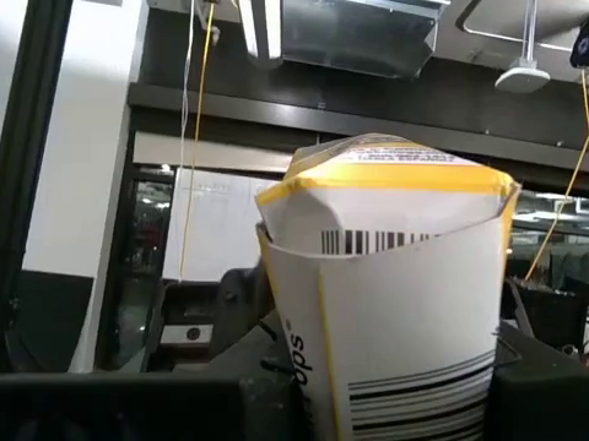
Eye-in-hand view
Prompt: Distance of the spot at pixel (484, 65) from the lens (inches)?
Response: 118.8in, roughly.

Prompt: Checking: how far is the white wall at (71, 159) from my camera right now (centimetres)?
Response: Maybe 267.9cm.

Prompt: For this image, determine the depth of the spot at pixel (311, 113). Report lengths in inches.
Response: I'd say 117.7in.

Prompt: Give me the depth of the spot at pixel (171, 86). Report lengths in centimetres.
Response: The depth is 303.2cm.

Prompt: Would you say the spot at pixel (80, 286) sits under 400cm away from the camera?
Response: yes

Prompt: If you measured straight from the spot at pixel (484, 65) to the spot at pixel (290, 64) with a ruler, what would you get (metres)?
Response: Estimated: 1.537m.

